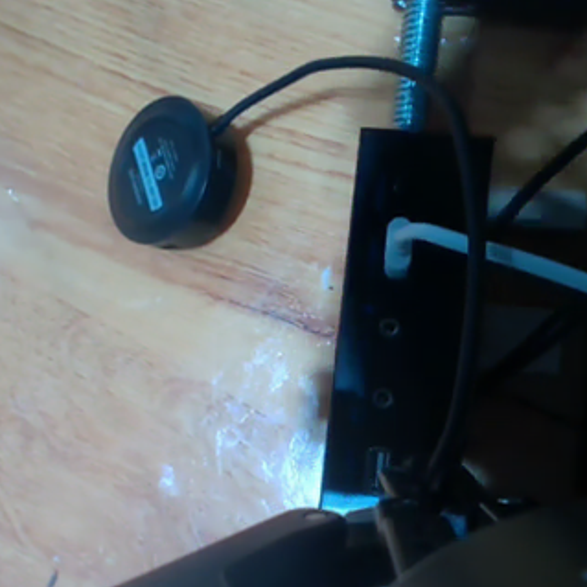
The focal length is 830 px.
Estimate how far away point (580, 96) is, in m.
0.336
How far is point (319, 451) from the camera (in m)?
0.341
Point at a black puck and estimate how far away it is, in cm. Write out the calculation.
Location: (172, 175)
Endpoints: (174, 96), (174, 247)
Size in pixels = 247 − 96 = 151 px
True size ≈ 5.9 cm
Distance = focal length × true size / size in pixels = 830 × 5.9 / 151 = 32.4 cm
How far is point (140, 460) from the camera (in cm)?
35.2
